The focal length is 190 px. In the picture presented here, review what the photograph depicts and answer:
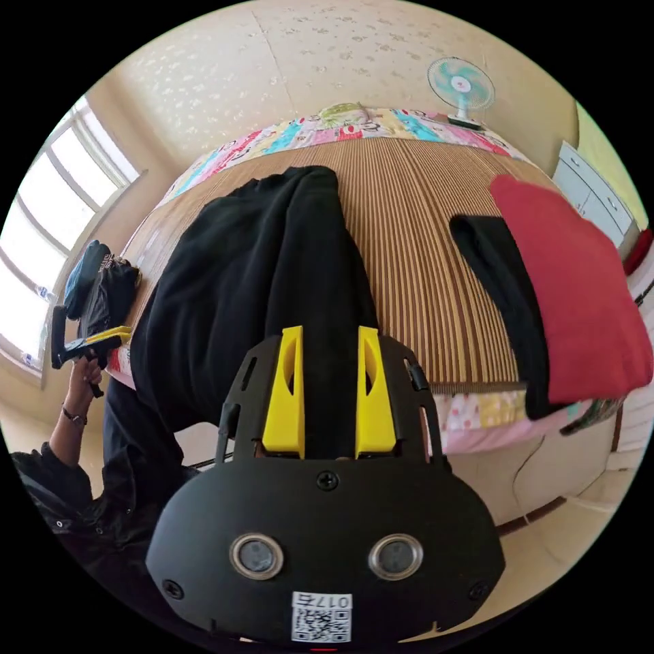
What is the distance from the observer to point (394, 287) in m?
0.264

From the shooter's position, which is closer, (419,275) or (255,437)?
(255,437)

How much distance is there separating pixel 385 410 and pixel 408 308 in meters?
0.211

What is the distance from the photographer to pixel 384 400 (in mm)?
74

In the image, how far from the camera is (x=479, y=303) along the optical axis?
23.0cm

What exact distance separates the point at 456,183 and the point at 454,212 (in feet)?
0.512

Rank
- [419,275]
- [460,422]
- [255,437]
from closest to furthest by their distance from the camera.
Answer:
[255,437] → [460,422] → [419,275]

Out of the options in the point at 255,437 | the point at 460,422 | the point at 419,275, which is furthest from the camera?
the point at 419,275

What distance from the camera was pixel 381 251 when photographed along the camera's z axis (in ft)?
0.960

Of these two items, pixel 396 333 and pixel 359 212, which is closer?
pixel 396 333

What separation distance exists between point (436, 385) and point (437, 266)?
0.187 m

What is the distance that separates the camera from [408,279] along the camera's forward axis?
0.264 metres

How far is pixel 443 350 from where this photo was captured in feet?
0.715

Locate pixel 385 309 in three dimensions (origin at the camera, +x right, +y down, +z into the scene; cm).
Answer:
(8.4, -3.4, 25.5)

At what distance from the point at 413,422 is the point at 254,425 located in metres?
0.061

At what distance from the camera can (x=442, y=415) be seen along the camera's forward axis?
0.651 feet

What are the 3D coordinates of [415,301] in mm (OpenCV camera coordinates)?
(128, -46, 249)

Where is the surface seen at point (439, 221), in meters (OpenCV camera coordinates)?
(0.224, -0.223, 0.296)

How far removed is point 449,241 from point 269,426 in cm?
38.0

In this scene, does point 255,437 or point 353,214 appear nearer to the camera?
point 255,437

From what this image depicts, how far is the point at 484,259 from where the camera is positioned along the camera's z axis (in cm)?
22.8

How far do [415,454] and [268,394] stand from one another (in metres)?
0.062

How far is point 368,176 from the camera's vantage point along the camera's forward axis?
39.0 centimetres
